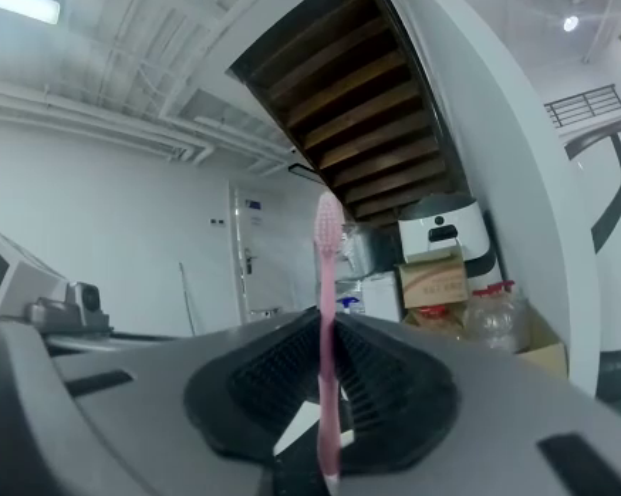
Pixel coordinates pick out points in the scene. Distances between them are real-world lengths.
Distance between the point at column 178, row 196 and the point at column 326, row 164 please 165.6 centimeters
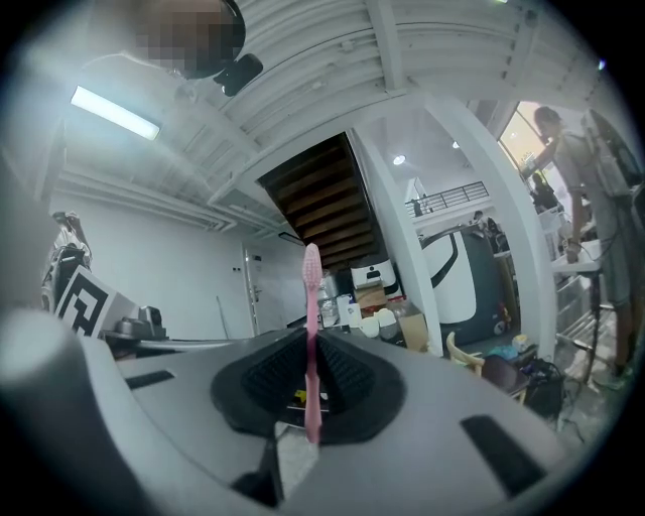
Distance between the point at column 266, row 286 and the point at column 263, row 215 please 152.4 centimeters
